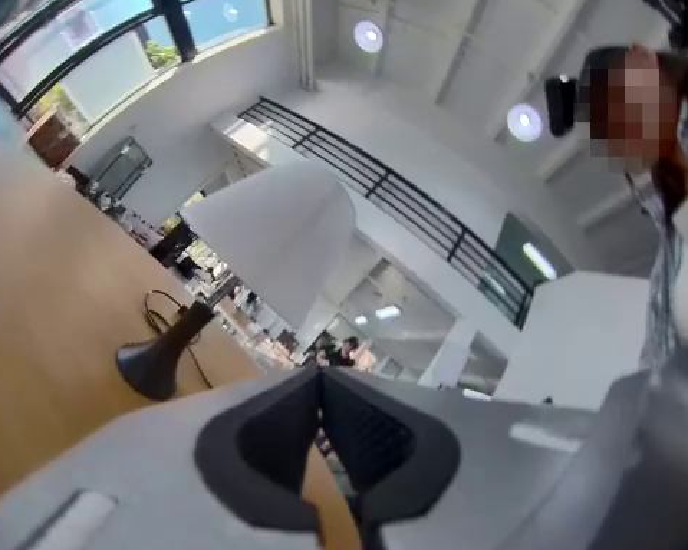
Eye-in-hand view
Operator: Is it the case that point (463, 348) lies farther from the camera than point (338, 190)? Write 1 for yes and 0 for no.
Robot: 1
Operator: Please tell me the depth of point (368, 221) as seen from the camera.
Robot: 2.77 meters.
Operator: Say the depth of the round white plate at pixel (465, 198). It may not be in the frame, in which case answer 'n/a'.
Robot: n/a
